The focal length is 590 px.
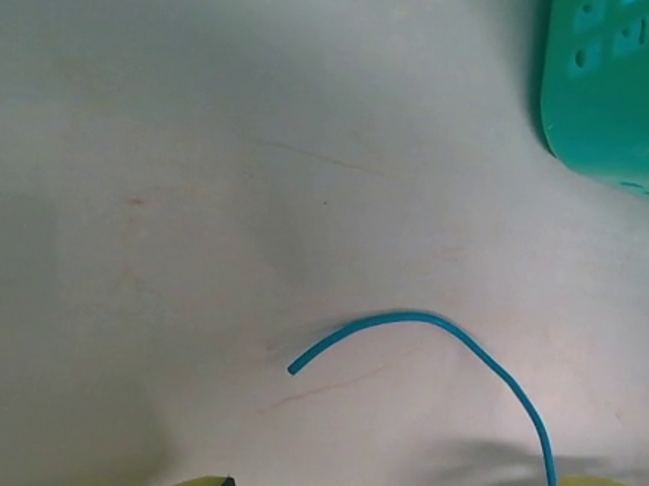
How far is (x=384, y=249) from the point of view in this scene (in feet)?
0.409

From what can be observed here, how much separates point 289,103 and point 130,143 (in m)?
0.030

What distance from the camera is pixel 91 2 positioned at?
98mm

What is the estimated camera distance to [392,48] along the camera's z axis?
0.126 metres

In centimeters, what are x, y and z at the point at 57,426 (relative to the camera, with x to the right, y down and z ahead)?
(-4.1, 2.8, 9.4)

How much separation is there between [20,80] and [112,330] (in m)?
0.039

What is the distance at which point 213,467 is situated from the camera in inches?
4.15

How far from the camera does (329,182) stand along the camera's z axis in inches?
4.65

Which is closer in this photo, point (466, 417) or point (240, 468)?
point (240, 468)

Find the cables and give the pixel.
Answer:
(414, 316)

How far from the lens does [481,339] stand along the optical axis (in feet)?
0.455

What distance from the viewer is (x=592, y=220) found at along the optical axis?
0.160 meters

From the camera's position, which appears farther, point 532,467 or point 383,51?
point 532,467

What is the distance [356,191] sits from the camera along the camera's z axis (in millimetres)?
121

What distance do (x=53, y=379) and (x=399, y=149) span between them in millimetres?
78

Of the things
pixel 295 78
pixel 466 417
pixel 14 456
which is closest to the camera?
pixel 14 456

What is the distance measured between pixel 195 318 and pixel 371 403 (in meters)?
0.042

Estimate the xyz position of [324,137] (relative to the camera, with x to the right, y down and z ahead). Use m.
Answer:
(0.000, -0.020, 0.118)
